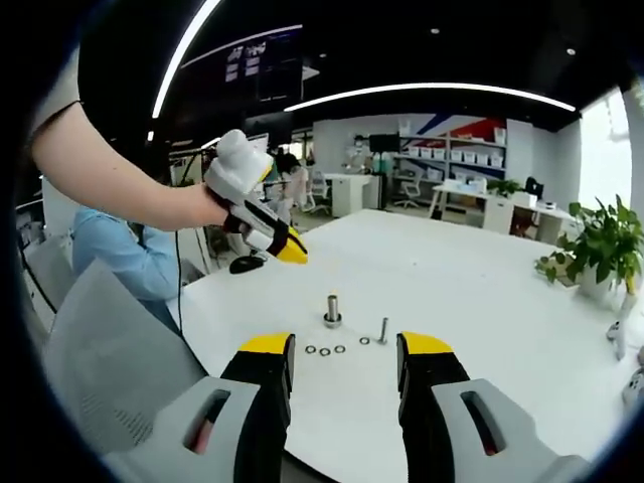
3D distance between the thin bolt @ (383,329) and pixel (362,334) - 5.3 cm.
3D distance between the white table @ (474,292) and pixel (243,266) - 66.5 cm.
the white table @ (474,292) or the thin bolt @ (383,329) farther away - The white table.
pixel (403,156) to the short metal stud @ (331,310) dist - 585.3 cm.
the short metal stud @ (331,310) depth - 38.3 cm.
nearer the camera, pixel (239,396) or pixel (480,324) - Pixel (239,396).
